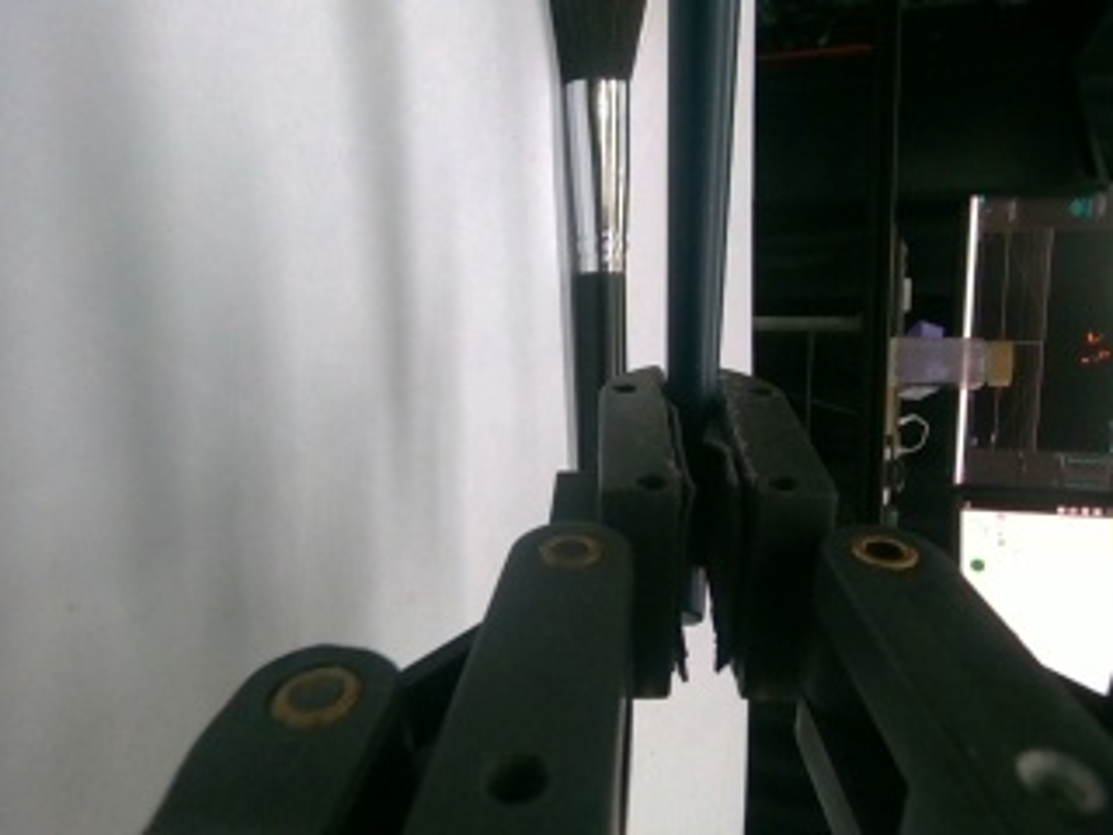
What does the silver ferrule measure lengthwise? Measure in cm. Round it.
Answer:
roughly 4 cm
